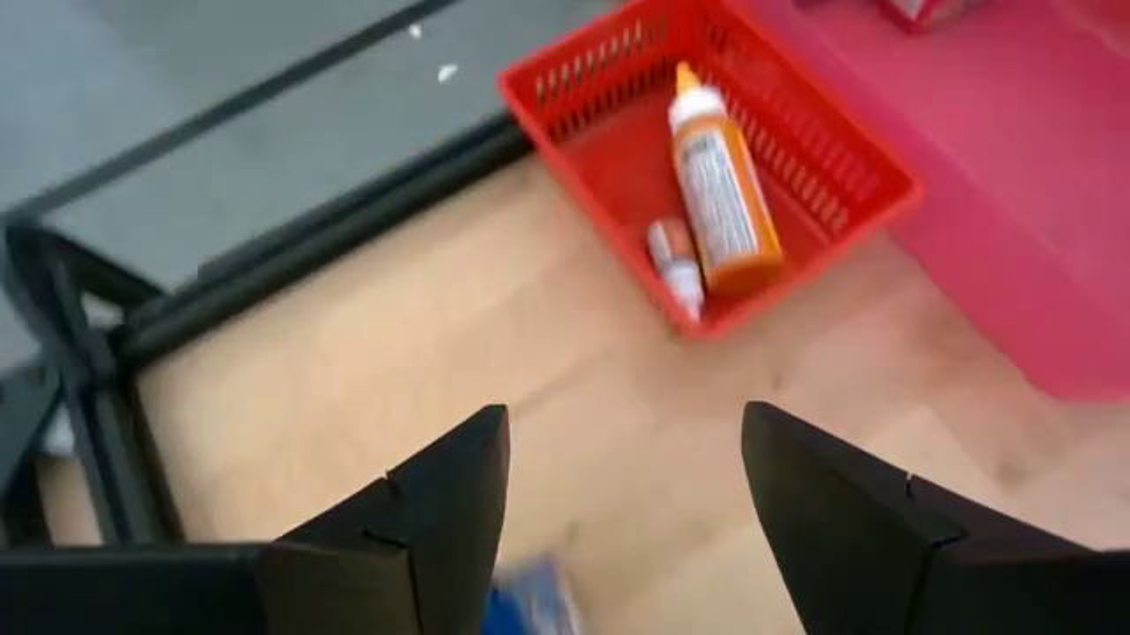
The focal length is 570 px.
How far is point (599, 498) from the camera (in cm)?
24.3
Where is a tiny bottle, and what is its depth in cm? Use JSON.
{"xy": [668, 235], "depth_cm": 26.0}
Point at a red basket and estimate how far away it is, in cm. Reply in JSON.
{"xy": [590, 90], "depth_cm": 28.3}
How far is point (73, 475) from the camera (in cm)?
25.9
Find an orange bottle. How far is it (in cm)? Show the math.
Position in the image: (731, 223)
Endpoints: (681, 188), (753, 164)
Apparent span = sqrt((753 - 681)^2 + (188 - 164)^2) = 76 px
Real span ≈ 3.3 cm
Distance = focal length * real span / apparent span = 570 * 3.3 / 76 = 24.8 cm
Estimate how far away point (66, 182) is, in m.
1.388
